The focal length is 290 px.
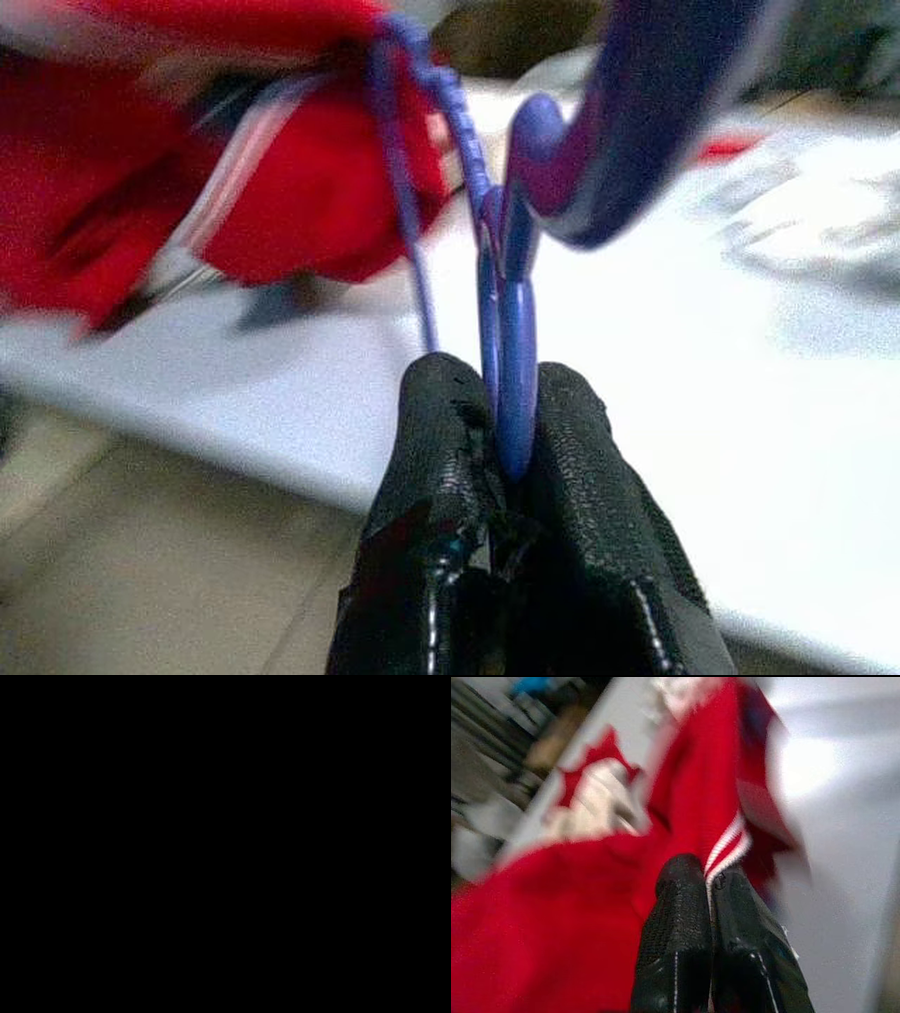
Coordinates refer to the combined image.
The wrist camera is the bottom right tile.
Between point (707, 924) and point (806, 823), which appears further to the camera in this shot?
point (806, 823)

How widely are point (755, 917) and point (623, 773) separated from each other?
394mm

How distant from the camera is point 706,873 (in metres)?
0.078

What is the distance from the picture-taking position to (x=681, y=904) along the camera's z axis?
0.064 m

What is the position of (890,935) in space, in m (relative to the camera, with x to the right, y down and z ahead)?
(0.136, 0.057, 0.179)

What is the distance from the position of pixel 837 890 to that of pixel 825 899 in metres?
0.011

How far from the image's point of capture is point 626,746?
52.3cm

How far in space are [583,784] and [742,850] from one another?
35.9cm

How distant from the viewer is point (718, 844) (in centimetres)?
8.3

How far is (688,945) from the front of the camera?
0.056 meters

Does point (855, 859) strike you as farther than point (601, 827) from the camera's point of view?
No

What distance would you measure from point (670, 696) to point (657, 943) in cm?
47.8

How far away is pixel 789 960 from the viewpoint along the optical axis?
5.8 centimetres

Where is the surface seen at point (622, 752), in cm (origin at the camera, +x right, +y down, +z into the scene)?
(-10.0, -17.1, 52.2)

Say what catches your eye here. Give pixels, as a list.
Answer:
- red garment (556,915)

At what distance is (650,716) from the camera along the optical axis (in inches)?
18.97

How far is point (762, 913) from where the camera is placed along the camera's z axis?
2.50 inches

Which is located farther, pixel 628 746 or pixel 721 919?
pixel 628 746
